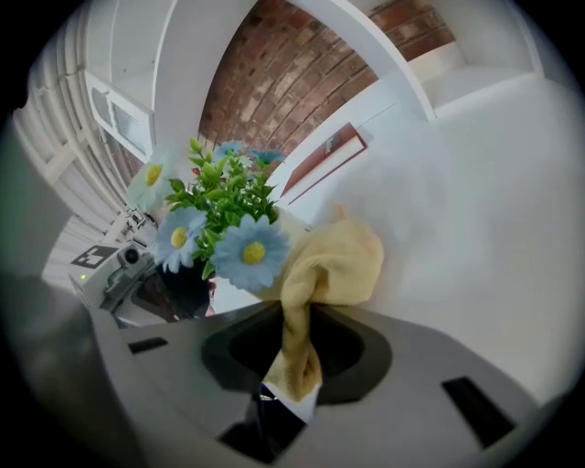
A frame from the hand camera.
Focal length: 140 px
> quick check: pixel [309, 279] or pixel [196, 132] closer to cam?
Pixel [309, 279] is closer.
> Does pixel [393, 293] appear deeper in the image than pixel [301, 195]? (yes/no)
No.
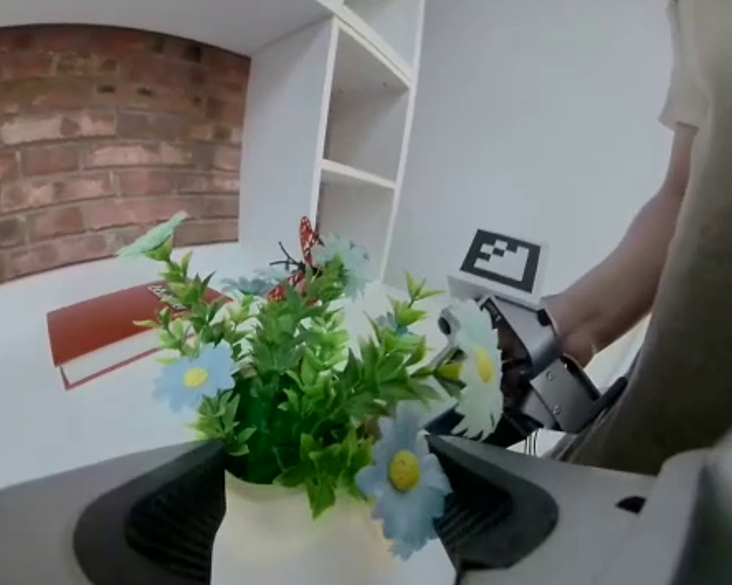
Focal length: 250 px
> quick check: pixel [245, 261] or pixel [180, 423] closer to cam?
Pixel [180, 423] is closer.
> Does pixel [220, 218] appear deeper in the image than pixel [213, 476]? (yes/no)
Yes.
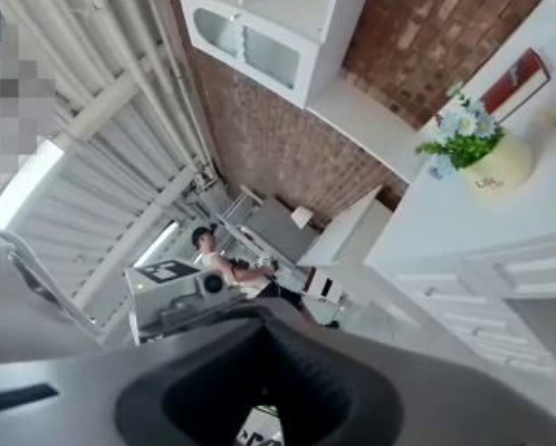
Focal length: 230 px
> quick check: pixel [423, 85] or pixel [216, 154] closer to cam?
Pixel [423, 85] is closer.
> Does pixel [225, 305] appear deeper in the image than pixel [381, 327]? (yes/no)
No.
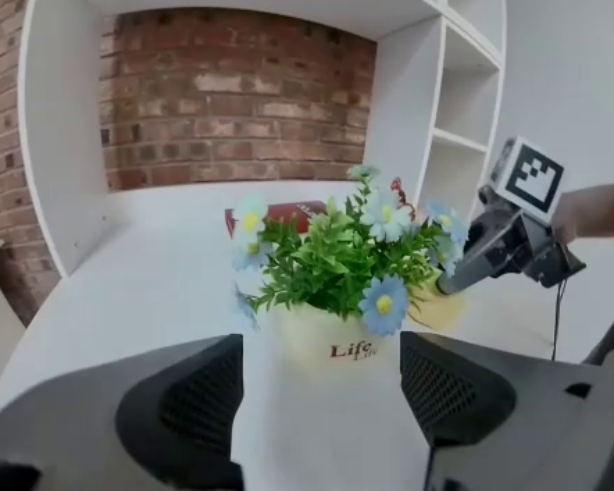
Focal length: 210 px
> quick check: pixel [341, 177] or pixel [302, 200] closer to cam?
Pixel [302, 200] is closer.
